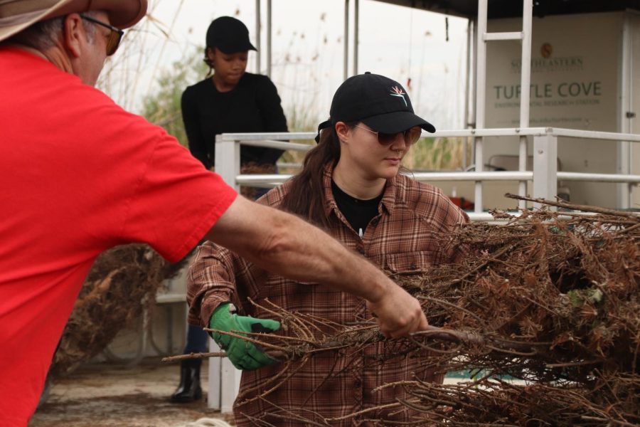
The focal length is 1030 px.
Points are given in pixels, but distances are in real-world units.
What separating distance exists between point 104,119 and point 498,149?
286 inches

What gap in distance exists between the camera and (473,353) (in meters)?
2.22

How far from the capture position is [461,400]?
2.33 m

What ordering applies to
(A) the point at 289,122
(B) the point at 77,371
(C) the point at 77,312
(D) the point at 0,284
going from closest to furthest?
(D) the point at 0,284
(C) the point at 77,312
(B) the point at 77,371
(A) the point at 289,122

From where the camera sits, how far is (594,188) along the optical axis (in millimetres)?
8211

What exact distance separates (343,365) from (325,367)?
0.27 ft

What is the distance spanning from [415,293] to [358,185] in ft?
2.58

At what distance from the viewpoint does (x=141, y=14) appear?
240 cm

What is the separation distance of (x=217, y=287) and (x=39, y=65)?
1.16m

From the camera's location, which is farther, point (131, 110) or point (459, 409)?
point (131, 110)

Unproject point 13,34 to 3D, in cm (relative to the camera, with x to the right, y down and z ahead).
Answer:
(-61, -36, 206)

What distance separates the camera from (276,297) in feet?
10.5

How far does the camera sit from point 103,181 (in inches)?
76.8

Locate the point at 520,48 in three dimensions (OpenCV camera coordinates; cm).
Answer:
(172, -141, 879)

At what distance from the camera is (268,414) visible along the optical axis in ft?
9.60

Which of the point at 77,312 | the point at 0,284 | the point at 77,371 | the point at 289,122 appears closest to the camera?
the point at 0,284

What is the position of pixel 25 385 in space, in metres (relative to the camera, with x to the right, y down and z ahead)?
(-0.59, 0.34, 2.04)

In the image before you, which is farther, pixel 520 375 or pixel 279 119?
pixel 279 119

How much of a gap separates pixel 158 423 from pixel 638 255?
4.37 metres

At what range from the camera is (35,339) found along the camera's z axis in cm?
203

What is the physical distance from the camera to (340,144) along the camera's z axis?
3.43 m

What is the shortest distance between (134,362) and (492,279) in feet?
19.3

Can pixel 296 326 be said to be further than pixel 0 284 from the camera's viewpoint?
Yes
